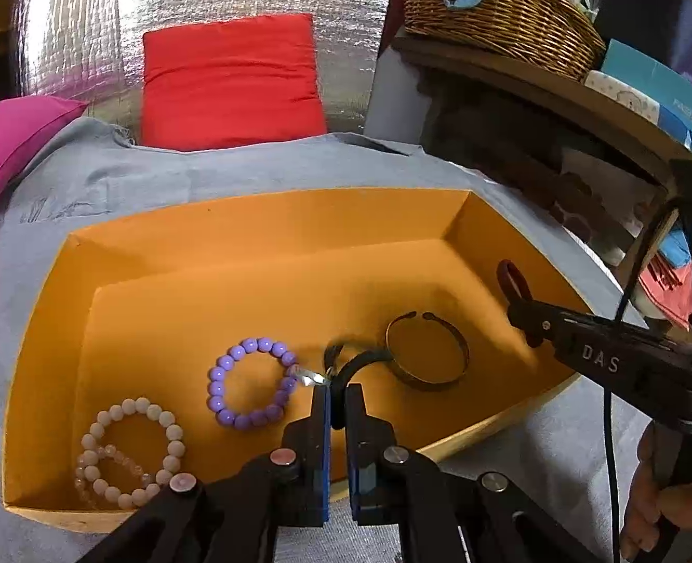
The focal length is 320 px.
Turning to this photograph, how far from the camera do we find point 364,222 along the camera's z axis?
27.7cm

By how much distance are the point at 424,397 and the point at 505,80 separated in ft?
2.015

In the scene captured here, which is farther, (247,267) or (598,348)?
(247,267)

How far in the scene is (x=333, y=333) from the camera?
0.696 feet

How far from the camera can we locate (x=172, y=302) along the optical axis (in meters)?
0.214

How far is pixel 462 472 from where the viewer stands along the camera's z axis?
0.497 ft

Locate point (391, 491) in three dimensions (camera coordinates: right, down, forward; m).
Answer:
(0.011, 0.048, 0.062)

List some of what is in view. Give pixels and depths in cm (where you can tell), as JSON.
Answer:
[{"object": "orange box", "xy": [279, 214], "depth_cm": 24.1}, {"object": "purple bead bracelet", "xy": [250, 388]}, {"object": "white bead bracelets", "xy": [134, 454]}, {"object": "woven straw basket", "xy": [498, 13]}, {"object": "soft red cushion", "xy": [231, 81], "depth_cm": 54.2}, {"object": "wooden shelf", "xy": [567, 95]}]

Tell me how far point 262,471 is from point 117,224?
0.214 meters

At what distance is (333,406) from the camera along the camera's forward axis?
0.365ft

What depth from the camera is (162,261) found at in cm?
22.6

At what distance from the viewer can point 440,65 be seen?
0.629 metres

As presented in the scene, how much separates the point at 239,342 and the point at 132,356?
77 mm

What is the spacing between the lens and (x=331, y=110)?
32.33 inches

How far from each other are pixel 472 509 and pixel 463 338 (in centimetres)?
17.0

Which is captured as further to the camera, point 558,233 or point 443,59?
point 443,59

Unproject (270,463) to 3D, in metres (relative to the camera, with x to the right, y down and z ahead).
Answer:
(-0.018, 0.043, 0.066)
